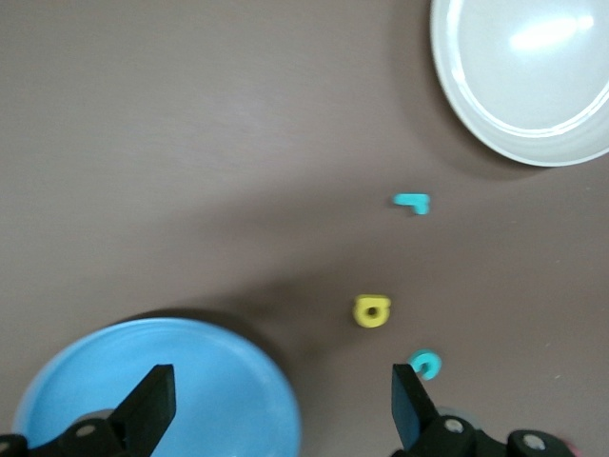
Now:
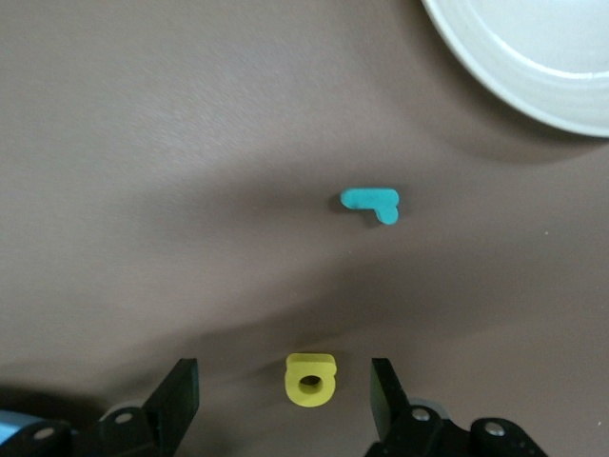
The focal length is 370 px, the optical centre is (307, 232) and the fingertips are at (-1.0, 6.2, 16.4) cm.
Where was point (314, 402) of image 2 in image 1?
[374, 324]
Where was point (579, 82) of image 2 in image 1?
[529, 134]
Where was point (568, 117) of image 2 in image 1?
[523, 155]
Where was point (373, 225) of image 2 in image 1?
[413, 214]
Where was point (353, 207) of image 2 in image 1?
[400, 204]
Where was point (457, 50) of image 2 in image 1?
[458, 111]
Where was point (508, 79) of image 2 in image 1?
[489, 131]
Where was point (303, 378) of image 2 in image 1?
[366, 309]
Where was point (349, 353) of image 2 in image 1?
[397, 295]
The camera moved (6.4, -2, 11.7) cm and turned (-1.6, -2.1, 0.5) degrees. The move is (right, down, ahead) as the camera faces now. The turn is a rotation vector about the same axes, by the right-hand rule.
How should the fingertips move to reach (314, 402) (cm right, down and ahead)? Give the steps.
Match in image 1: (374, 324)
Lens distortion: small
With the camera's turn undone = (374, 324) rotated by (1.6, 2.1, -0.5) degrees = (388, 313)
Shift in y = 313 − 402 = -89 px
Pixels from centre = 313 − 232 = 81 px
Depth = (focal length × move down − pixels from centre × move ahead) / shift = (370 × (-2) − 81 × 11.7) / (-89) = (-740 − 947.7) / (-89) = -1687.7 / (-89) = 19.0 cm
Right of the camera = (x − centre x) × depth / focal length = (314 − 307) × 19.0 / 370 = 0.4 cm
Down from the camera = (y − centre y) × depth / focal length = (402 − 232) × 19.0 / 370 = 8.7 cm
Offset = (right, down, depth) − fingertips = (0.4, 8.7, 19.0) − (-1.0, 6.2, 16.4) = (1.4, 2.5, 2.6) cm
Would closing now pinch that exact spot? no
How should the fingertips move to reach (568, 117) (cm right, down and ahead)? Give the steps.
Match in image 1: (523, 155)
Lens distortion: small, but the shift is too small to rely on once the turn is undone
Estimated depth ≈ 16.9 cm
Right of the camera ≈ 12.1 cm
Down from the camera ≈ -5.3 cm
Offset = (right, down, depth) − fingertips = (12.1, -5.3, 16.9) − (-1.0, 6.2, 16.4) = (13.1, -11.5, 0.5) cm
Would closing now pinch that exact spot? no
